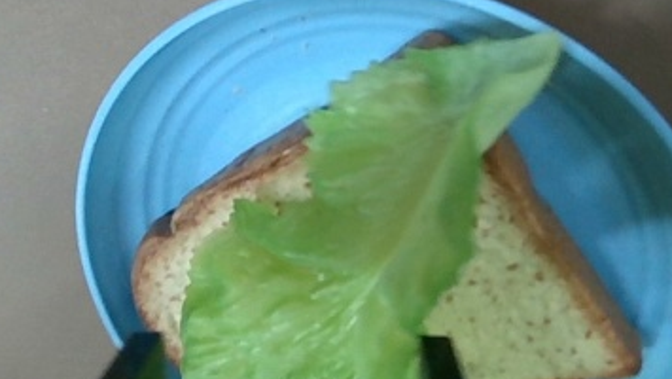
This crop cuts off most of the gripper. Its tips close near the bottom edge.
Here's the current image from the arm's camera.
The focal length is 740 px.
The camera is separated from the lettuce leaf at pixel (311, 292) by 7.2 inches.
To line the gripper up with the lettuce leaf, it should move 0.1 inches to the right and 0.4 inches up.
